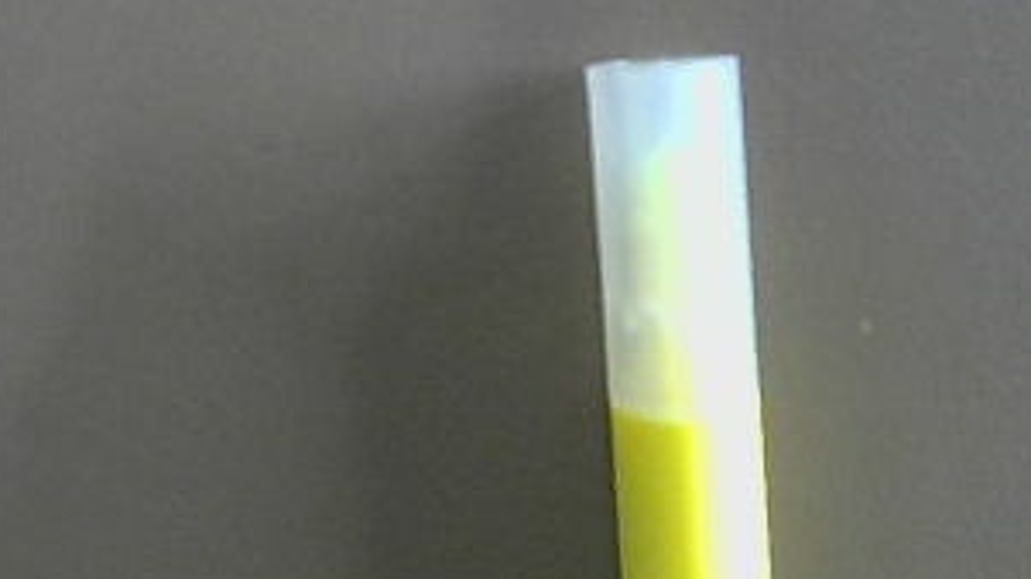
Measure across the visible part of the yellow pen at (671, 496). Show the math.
Real span ≈ 1.5 cm
Edges: (618, 500), (761, 490)
Span in pixels = √((761 - 618)² + (500 - 490)²) = 143 px
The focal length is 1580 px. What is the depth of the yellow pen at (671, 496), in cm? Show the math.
Distance = focal length · real span / span in pixels = 1580 · 1.5 / 143 = 16.6 cm
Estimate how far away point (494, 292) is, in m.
0.170
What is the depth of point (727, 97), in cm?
15.9
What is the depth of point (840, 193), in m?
0.169
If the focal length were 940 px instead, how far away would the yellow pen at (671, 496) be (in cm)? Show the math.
Distance = focal length · real span / span in pixels = 940 · 1.5 / 143 = 9.9 cm
